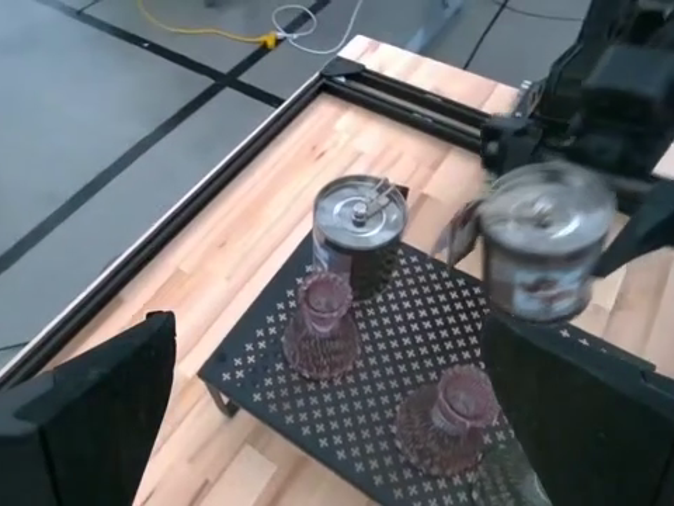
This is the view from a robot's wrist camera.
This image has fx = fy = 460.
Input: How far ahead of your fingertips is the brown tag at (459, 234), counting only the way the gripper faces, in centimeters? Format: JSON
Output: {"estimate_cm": 21.9}
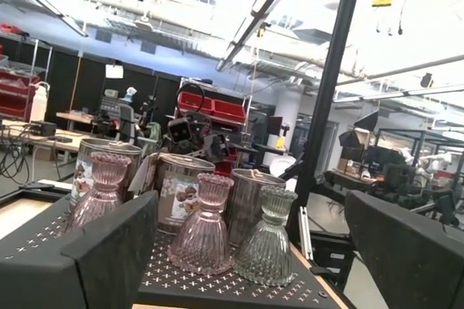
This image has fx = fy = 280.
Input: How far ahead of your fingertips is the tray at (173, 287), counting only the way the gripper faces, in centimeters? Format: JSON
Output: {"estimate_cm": 8.9}
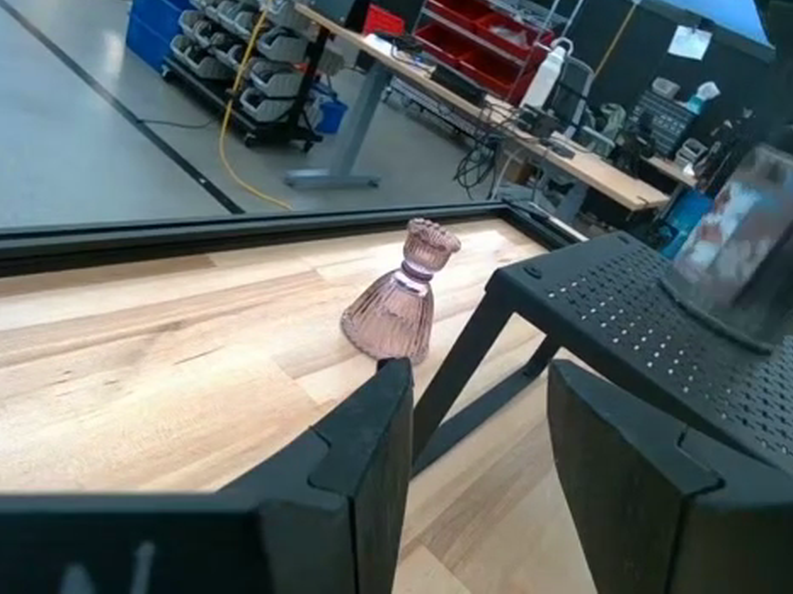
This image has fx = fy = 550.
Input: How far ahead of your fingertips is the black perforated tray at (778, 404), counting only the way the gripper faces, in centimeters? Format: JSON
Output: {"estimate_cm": 11.8}
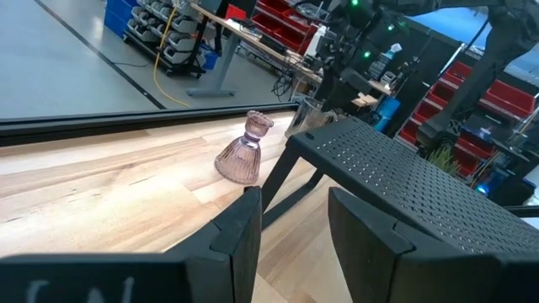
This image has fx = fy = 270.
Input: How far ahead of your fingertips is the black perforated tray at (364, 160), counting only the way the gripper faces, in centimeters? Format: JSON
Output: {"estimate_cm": 14.7}
